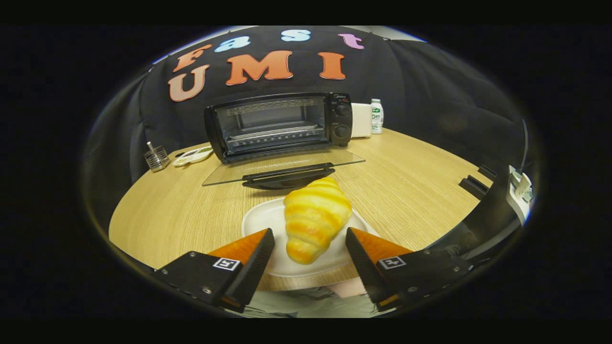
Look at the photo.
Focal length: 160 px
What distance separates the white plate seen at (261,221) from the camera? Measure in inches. Close to 7 inches.
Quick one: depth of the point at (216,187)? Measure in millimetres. I'd estimate 282 millimetres.
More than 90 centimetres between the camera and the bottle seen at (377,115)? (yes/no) No.
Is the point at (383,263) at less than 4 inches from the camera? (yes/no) Yes.
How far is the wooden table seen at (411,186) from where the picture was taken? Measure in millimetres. Around 253 millimetres.
